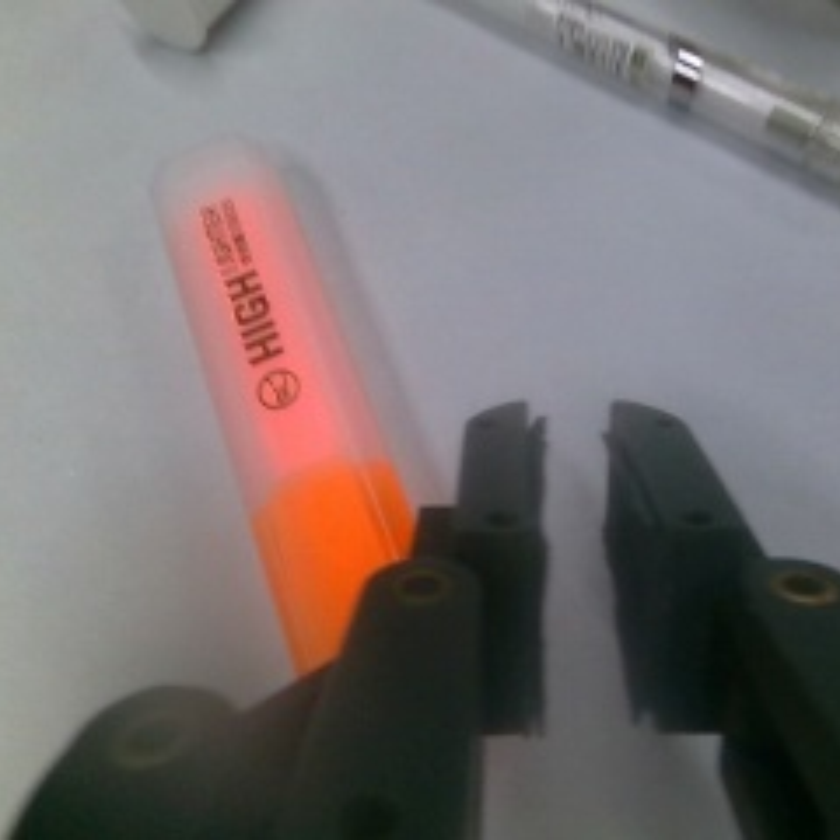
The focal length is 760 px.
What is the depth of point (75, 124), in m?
0.178
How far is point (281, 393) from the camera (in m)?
0.125
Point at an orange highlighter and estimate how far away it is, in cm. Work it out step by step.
Position in the image: (316, 470)
Endpoints: (223, 419), (356, 376)
Size in the image = √((356 − 223)² + (419 − 376)²) = 140 px
Real size ≈ 2.3 cm
Distance from the camera = focal length × real size ÷ size in the image = 760 × 2.3 ÷ 140 = 12.5 cm
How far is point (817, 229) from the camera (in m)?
0.142
